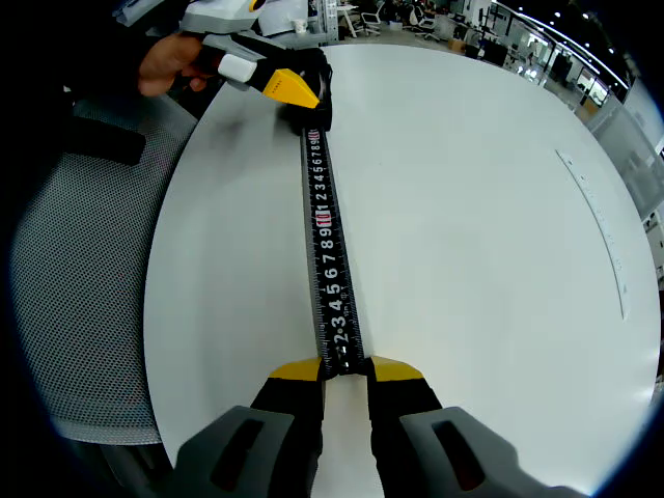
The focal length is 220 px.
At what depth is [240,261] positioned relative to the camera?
0.513 feet

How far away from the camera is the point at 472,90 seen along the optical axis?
0.261 metres

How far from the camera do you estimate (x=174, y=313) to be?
14.2cm

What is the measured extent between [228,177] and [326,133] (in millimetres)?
111

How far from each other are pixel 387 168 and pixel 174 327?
230mm

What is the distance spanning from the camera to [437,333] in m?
0.129

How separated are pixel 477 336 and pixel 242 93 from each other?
0.454 m

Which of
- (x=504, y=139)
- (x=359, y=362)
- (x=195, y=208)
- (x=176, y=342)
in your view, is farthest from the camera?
(x=504, y=139)

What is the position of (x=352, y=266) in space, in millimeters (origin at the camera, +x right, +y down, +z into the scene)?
(8, 8, 150)

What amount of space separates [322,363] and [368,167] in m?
0.159

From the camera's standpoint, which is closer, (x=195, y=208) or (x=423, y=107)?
(x=195, y=208)

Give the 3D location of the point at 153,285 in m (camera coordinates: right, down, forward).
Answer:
(-0.179, 0.030, 0.153)

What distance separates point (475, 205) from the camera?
0.165 metres

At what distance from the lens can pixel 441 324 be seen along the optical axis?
0.131 meters

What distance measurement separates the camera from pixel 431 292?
140 millimetres

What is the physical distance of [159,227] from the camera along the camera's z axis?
7.01 inches

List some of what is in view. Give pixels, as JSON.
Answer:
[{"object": "grey mesh chair", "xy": [73, 301]}]

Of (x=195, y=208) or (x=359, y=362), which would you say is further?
(x=195, y=208)
